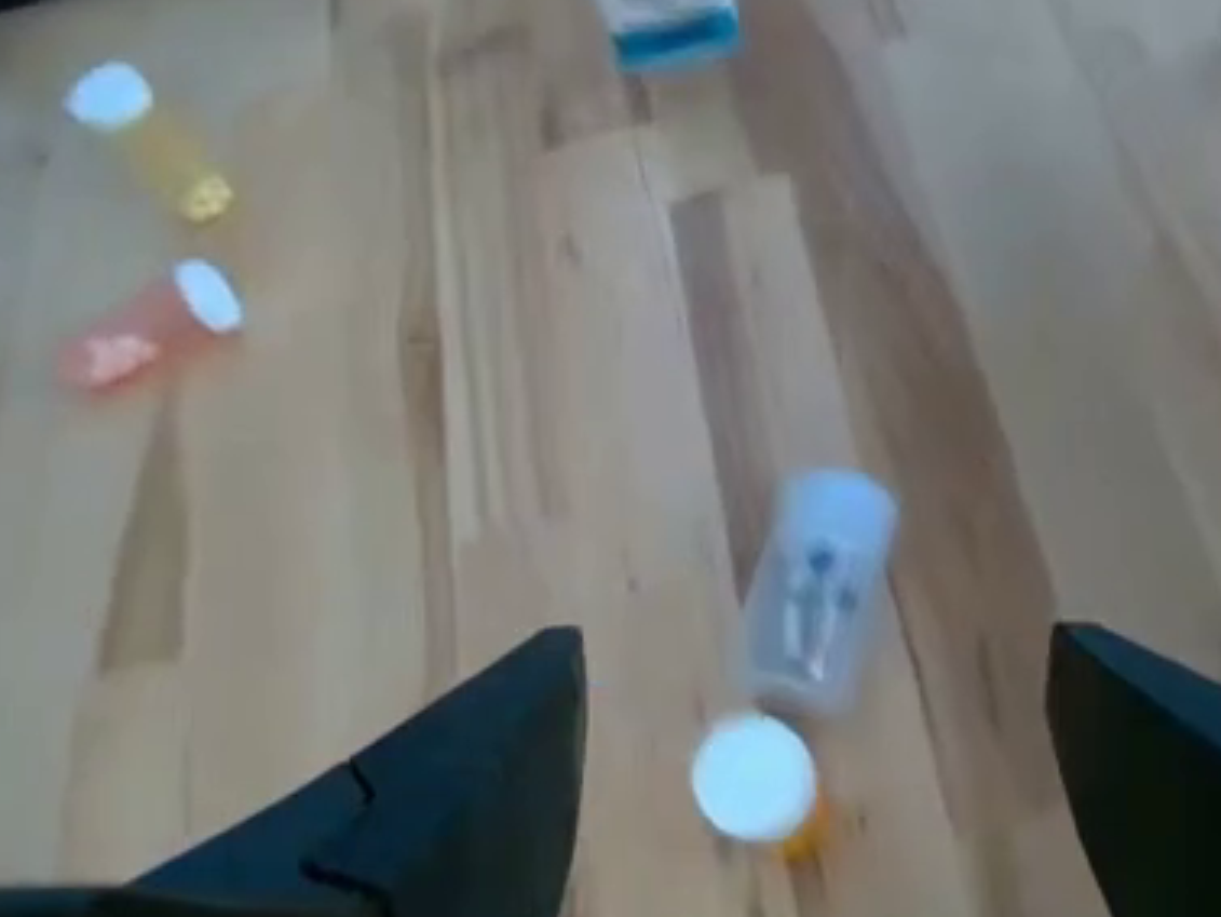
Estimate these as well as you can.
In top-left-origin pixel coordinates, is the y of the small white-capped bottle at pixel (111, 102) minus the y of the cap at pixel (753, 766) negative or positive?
Negative
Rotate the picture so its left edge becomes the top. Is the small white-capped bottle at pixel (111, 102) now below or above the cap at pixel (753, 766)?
Above
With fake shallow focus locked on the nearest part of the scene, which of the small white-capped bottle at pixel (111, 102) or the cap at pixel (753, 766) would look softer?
The small white-capped bottle
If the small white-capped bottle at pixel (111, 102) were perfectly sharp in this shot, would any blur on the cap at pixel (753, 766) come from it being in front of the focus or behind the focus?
In front of the focus
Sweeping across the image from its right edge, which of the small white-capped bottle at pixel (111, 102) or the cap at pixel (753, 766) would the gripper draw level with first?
The cap
